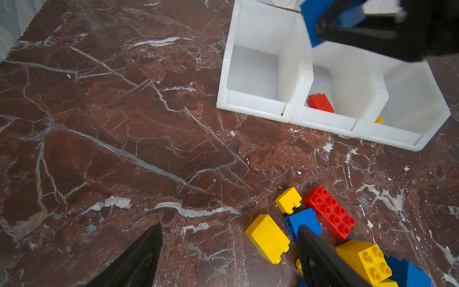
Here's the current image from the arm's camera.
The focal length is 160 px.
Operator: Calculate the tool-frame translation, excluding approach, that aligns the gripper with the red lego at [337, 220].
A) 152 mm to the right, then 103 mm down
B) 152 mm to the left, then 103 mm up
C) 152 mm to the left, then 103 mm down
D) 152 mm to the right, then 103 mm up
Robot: A
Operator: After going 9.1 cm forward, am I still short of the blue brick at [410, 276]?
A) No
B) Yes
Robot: A
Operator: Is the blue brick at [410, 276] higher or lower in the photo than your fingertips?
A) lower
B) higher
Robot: A
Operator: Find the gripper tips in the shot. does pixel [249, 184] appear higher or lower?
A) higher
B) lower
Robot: A
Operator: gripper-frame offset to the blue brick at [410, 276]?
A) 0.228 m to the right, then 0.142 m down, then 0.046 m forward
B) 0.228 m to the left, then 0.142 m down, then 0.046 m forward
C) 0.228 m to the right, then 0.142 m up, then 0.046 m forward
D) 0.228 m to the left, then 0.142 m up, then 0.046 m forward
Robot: A
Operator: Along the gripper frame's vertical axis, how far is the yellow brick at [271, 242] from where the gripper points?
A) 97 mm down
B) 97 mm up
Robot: A
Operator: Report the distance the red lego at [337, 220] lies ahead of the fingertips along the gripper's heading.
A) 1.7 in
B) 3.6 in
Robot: B
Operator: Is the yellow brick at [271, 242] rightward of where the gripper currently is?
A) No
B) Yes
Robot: B
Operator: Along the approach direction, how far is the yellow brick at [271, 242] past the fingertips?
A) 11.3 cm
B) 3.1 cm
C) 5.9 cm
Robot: C
